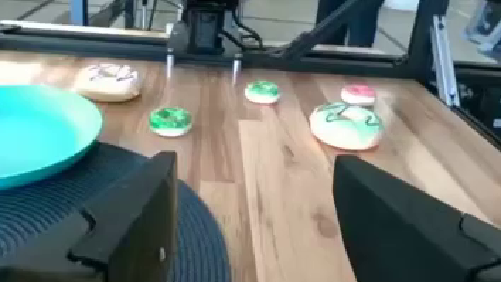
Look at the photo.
### How wide is the cream-frosted donut at (348, 128), so I know how far to open the claw?
Around 0.086 m across.

### how far away is the cream-frosted donut at (348, 128) from the camera in this shot
0.538 m.

